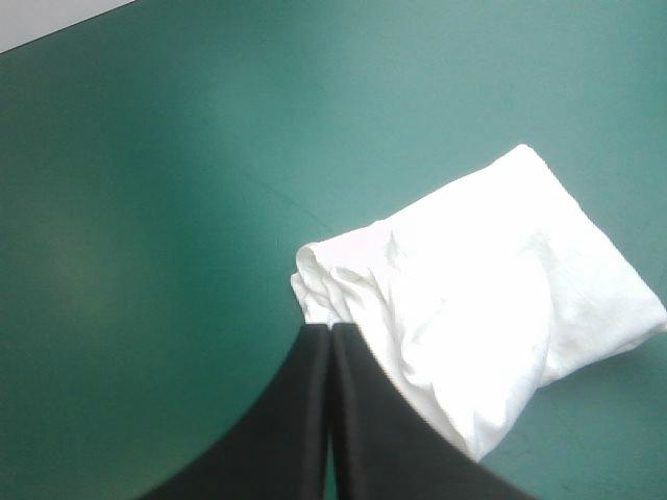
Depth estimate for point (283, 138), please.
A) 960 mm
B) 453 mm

B

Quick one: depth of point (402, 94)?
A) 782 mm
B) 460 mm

B

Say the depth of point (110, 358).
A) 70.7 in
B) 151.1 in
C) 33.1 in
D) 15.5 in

D

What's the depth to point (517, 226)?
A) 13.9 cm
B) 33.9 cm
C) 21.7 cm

B

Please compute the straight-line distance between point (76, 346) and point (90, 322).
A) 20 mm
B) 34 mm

A

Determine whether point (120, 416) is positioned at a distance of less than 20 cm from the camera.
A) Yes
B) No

B

